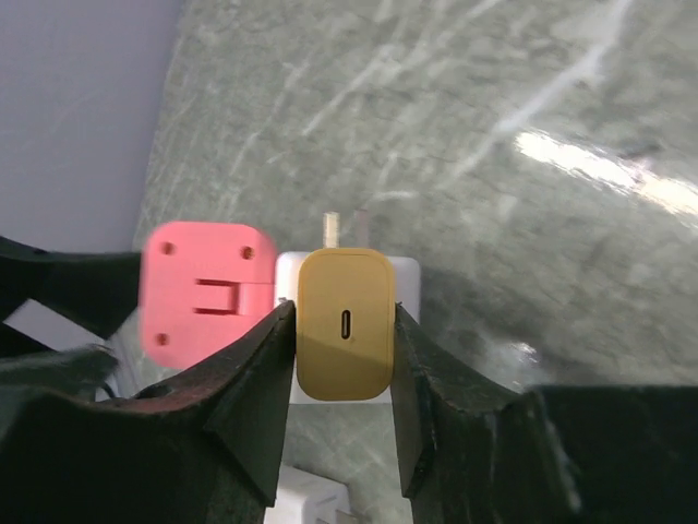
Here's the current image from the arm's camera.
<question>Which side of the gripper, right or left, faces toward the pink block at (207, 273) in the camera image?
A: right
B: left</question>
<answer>B: left</answer>
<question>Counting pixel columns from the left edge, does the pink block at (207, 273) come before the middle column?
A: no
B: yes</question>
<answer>B: yes</answer>
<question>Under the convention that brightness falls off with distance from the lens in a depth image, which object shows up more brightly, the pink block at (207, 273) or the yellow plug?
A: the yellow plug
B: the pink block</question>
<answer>A: the yellow plug</answer>
